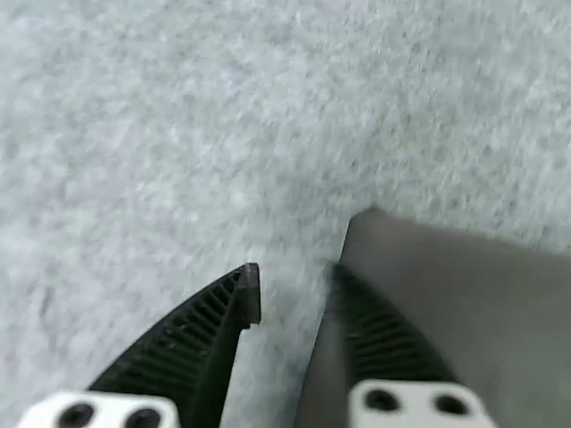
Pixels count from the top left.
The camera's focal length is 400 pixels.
What distance is the point at [294, 383] from the camera at?
Answer:
16.9 centimetres.
distance camera the point at [328, 267]
Answer:
16.2 centimetres.
How far into the scene is the point at [283, 60], counting from the camera?
Answer:
14.7 centimetres.
Looking at this photo, what's the depth of the point at [53, 131]?
Answer:
14.1 centimetres.
Guess how far the point at [125, 37] is from the lens.
Answer:
13.9 centimetres.
